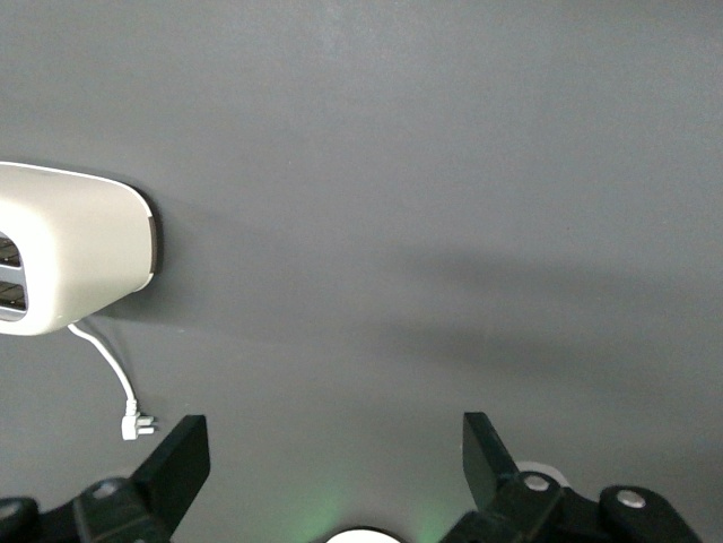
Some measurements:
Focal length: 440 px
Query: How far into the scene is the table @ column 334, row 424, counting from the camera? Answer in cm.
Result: Around 57.6cm.
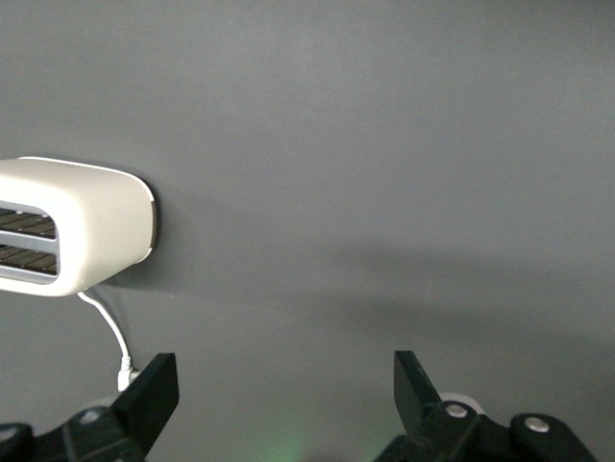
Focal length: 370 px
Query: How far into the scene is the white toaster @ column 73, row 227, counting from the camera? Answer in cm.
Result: Around 38.7cm.
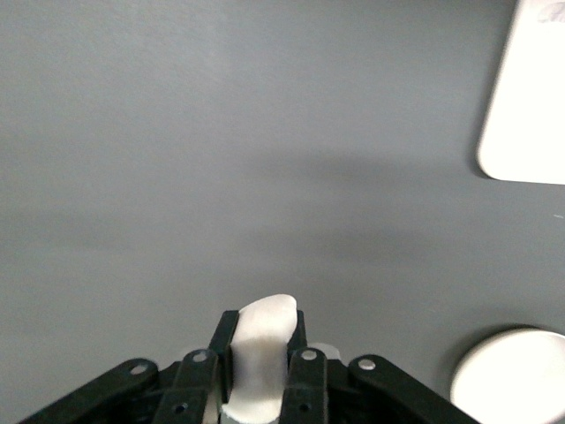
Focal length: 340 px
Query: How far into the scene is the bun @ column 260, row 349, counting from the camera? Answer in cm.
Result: Around 13.6cm.
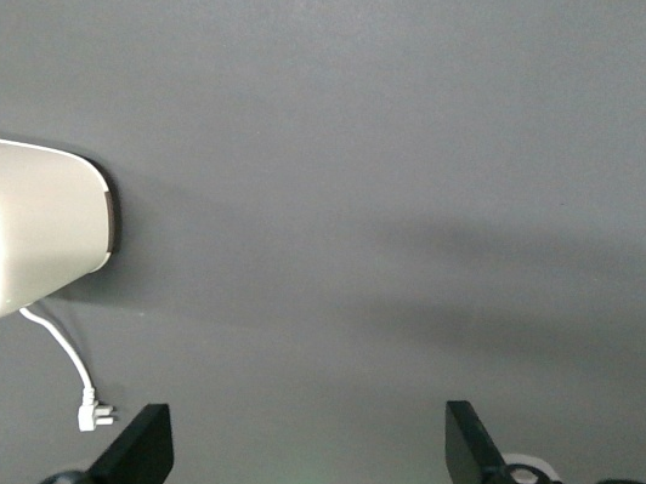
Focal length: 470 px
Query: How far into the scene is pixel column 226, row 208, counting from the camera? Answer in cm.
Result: Around 50.5cm.
